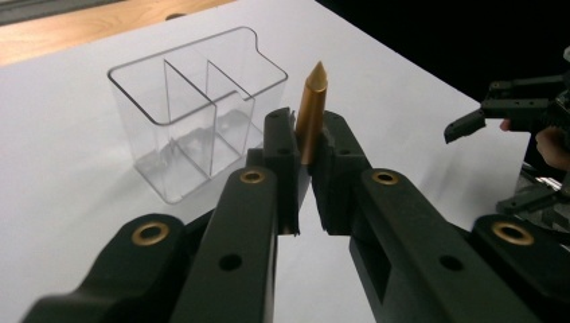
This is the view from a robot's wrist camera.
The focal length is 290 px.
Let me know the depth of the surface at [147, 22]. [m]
It's about 0.431 m away.
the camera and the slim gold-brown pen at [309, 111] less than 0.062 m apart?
No.
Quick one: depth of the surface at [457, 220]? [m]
About 0.319 m from the camera.
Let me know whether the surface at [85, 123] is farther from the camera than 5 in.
Yes.
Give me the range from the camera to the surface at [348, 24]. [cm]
Maybe 53.0 cm.
